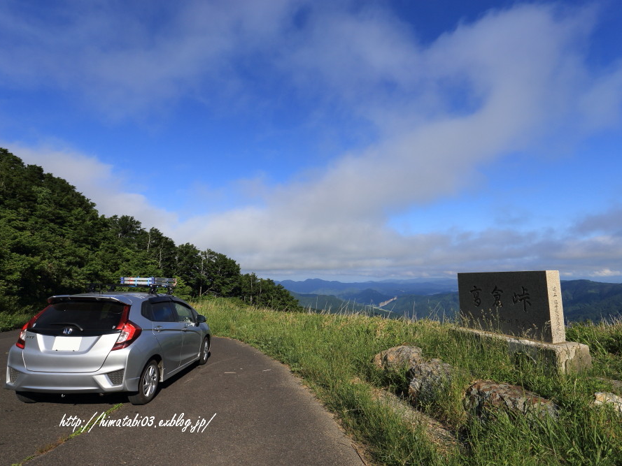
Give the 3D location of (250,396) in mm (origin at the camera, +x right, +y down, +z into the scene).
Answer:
(-974, 2641, 5244)

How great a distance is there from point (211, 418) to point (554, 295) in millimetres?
6665

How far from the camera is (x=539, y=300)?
6.51 meters

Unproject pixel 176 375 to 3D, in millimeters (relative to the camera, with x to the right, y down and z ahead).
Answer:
(-2678, 2861, 6542)

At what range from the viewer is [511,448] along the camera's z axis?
9.52 feet

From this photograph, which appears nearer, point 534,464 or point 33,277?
point 534,464

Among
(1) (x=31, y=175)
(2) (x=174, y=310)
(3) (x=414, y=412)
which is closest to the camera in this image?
(3) (x=414, y=412)

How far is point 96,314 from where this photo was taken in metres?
4.78

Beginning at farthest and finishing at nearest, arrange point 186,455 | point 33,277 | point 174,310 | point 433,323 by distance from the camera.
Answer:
point 33,277, point 433,323, point 174,310, point 186,455

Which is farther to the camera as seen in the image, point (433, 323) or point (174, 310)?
point (433, 323)

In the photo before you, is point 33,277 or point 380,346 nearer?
point 380,346

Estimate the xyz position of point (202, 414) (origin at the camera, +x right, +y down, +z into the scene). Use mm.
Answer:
(-1478, 2493, 4468)

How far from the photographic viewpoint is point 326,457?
333cm

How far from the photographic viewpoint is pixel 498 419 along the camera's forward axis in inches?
136

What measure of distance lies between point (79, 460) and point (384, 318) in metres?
9.59

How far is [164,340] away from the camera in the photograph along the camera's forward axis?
5.51m

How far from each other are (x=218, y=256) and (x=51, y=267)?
4324cm

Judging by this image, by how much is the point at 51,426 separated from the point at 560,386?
6511 millimetres

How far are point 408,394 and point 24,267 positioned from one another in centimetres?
1963

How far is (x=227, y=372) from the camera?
22.1 ft

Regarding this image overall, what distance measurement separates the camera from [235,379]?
20.4 feet

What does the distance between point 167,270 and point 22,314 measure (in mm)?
43111

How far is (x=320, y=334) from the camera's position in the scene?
9508 mm
